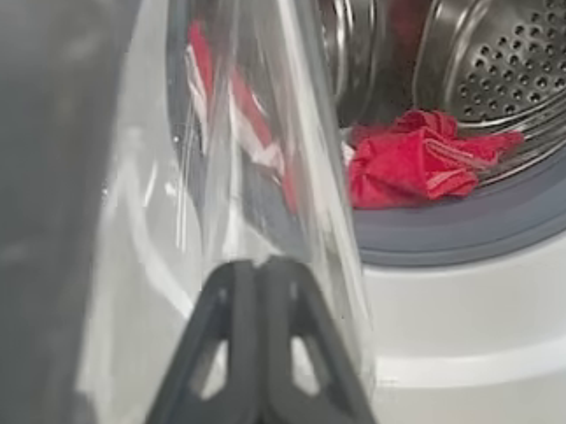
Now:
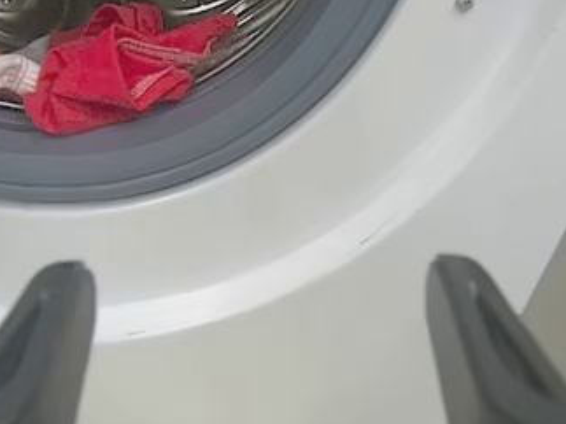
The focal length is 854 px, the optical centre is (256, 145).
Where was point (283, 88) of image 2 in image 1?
[559, 200]
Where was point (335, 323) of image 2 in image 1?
out of view
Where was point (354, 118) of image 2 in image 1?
out of view
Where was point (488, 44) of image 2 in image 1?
out of view
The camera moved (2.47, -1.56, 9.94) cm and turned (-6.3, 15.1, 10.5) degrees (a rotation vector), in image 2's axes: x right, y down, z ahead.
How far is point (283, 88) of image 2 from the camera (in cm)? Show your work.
Same point in image 1: (559, 200)
Lens distortion: small
Without the rotation = (559, 200) rotated by (6.3, -15.1, -10.5) degrees = (320, 72)
Parallax in x = 320 - 283 = 37 px
Pixels from centre = 320 - 256 = 64 px
Depth = (focal length * move right - pixels from centre * move ahead) / parallax = (854 * 2.47 - 64 * 9.94) / 37 = (2109.38 - 636.16) / 37 = 1473.22 / 37 = 39.8 cm
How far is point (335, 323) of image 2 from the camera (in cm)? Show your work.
Same point in image 1: out of view, so can't triangulate
Depth by eye: about 45.8 cm
